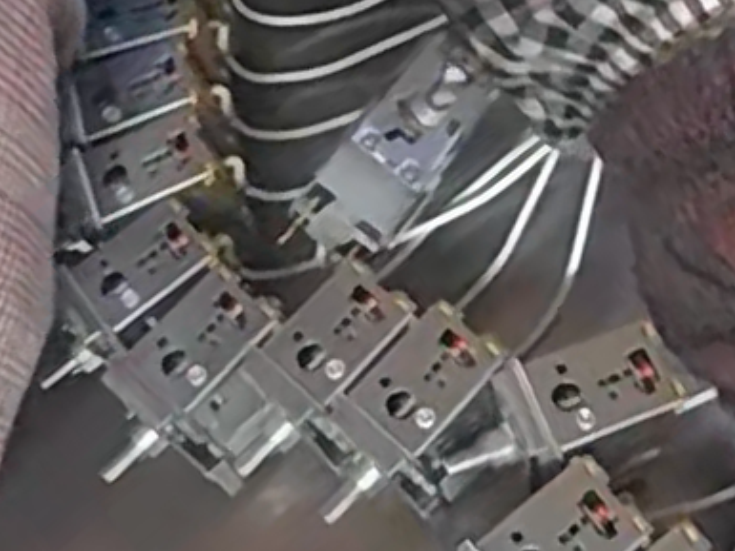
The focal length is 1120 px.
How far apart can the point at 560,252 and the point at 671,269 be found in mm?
64

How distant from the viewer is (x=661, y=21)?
24.3 centimetres

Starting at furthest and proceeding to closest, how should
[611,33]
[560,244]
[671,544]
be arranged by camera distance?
1. [560,244]
2. [611,33]
3. [671,544]

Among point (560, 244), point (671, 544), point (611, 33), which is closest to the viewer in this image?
point (671, 544)

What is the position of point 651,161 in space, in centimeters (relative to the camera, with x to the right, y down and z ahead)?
(6.4, -2.6, 24.7)

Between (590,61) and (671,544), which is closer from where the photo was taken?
(671,544)

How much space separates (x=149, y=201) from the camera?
278 millimetres

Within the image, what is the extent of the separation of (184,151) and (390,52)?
9.6cm

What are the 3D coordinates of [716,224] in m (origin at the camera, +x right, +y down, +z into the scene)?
(0.073, -0.011, 0.230)

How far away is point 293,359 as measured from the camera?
25.6 cm

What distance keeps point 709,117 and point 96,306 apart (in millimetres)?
146

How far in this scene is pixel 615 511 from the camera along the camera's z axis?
23.0 centimetres

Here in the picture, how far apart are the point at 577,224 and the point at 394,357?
84 millimetres

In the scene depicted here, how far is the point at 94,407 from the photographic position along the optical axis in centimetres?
32.9

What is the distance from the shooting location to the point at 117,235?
277mm

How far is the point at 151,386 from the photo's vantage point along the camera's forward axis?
257 mm

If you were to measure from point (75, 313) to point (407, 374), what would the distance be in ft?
0.265

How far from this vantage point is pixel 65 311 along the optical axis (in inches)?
10.59

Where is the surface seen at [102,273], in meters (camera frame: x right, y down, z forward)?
(-0.063, 0.000, 0.273)

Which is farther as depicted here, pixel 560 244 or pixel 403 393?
pixel 560 244

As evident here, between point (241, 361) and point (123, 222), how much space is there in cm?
5.0

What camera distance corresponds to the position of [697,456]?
0.300m
